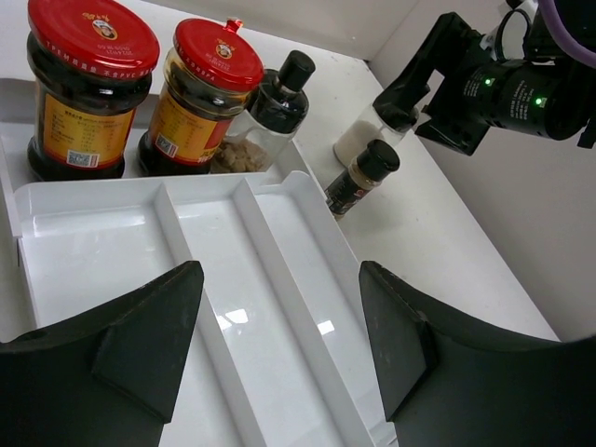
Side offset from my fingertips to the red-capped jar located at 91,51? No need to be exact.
left: 10 cm
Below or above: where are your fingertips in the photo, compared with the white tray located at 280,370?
above
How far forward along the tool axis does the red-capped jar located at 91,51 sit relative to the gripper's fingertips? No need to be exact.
approximately 11 cm
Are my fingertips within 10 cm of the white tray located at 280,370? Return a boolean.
false
